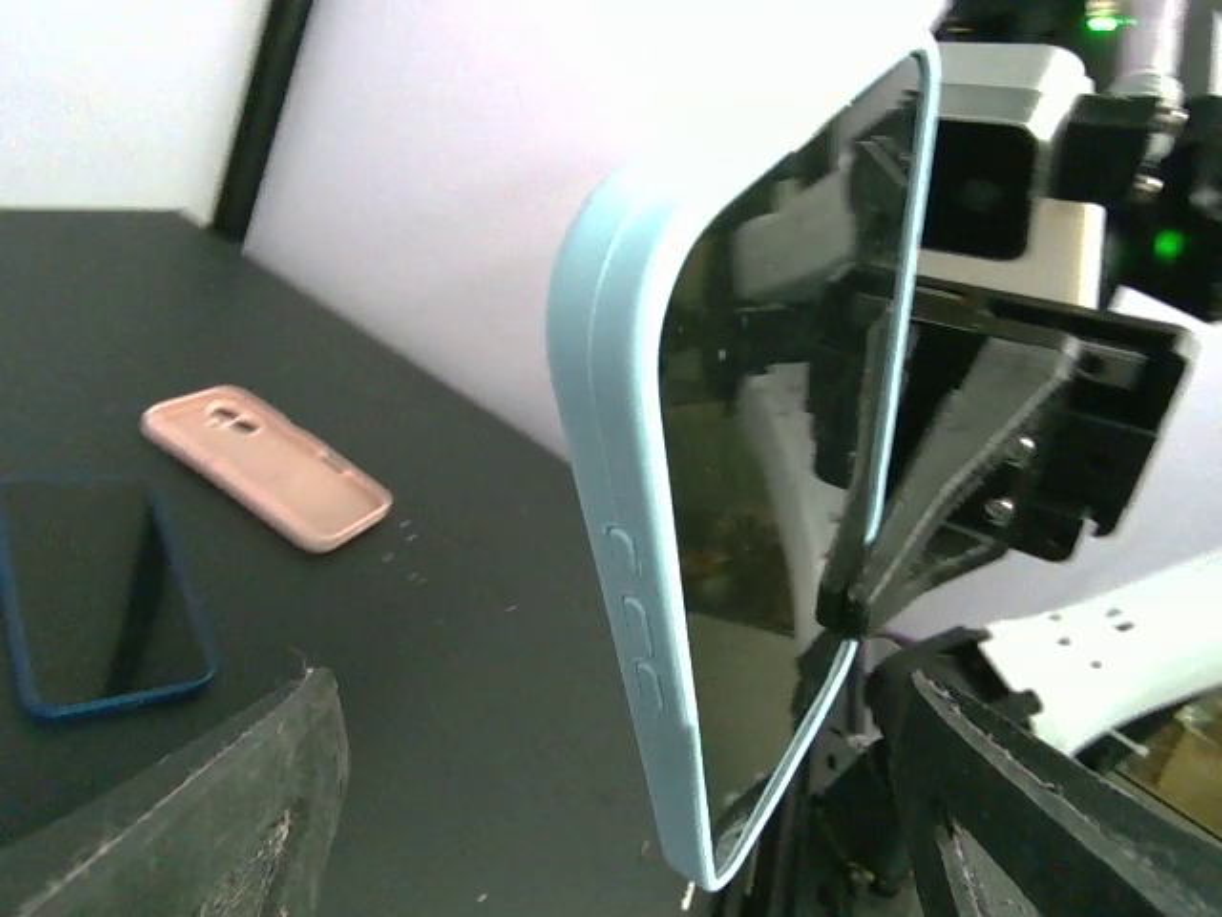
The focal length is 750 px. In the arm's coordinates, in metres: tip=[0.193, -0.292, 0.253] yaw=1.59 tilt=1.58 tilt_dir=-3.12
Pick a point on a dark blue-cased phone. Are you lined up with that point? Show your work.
Dark blue-cased phone: at (104, 616)
Spot straight below the gripper: (617, 723)
Offset right in the picture ≈ -0.153 m
Offset up in the picture ≈ 0.206 m
Picture right, in the arm's axes = (cos(yaw), sin(yaw)) = (cos(1.59), sin(1.59)) = (-0.019, 1.000)
Picture up, in the arm's axes = (-sin(yaw), cos(yaw)) = (-1.000, -0.019)
Move = offset right * picture right + offset up * picture up = -0.153 * (-0.019, 1.000) + 0.206 * (-1.000, -0.019) = (-0.203, -0.157) m
Target = tip + move = (0.193, -0.292) + (-0.203, -0.157) = (-0.010, -0.449) m
Distance to move = sqrt((-0.203)^2 + (-0.157)^2) = 0.257 m
Lined up (within 0.02 m)? 0.257 >= 0.02, so no
